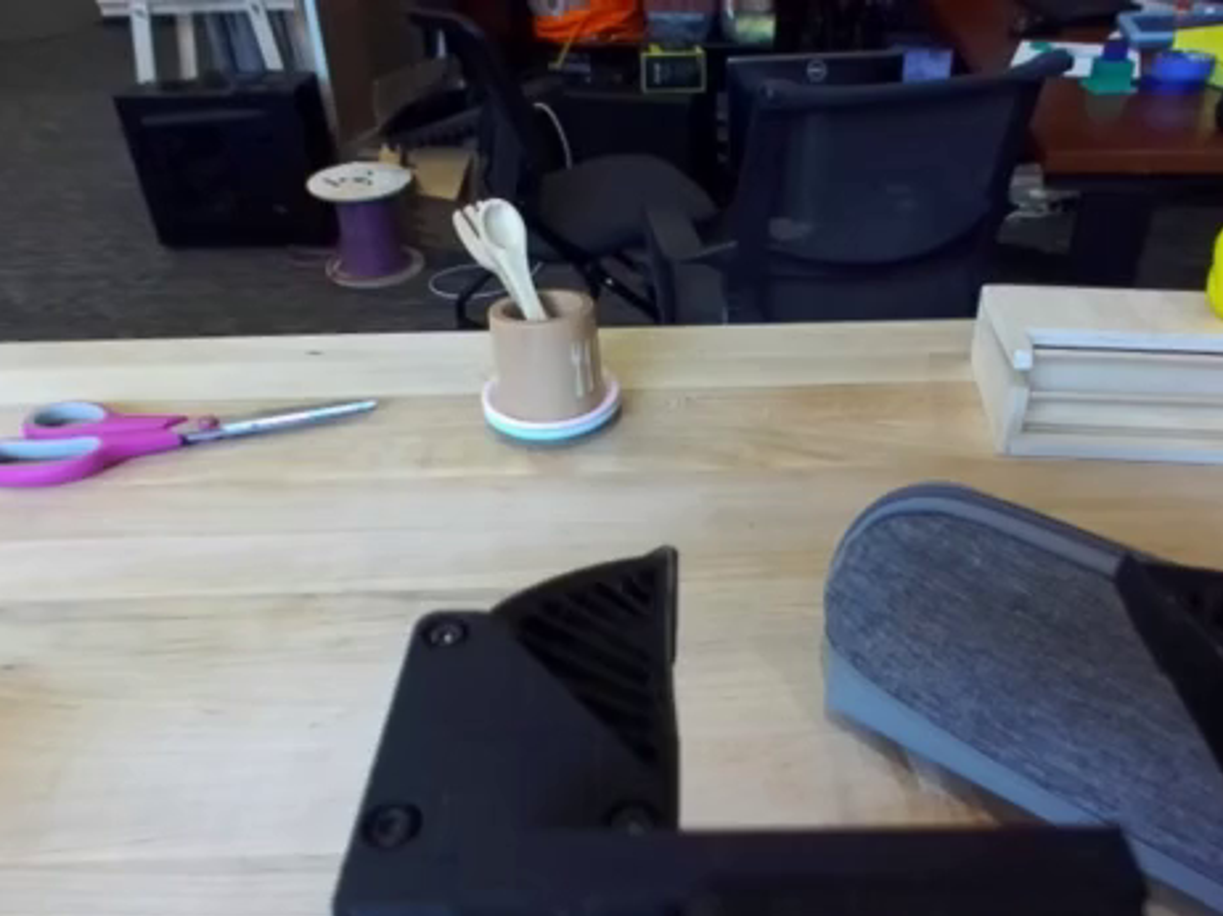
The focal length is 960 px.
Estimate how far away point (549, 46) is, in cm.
307.9
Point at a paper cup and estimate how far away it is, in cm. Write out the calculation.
Location: (546, 353)
Endpoints: (496, 363), (599, 349)
Size in the image = sqrt((599 - 496)**2 + (363 - 349)**2) = 104 px
Real size ~ 5.7 cm
Depth = focal length * real size / size in the image = 960 * 5.7 / 104 = 52.6 cm
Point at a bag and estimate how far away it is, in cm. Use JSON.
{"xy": [994, 671], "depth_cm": 32.7}
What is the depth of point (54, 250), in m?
3.439
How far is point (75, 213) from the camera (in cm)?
372.3
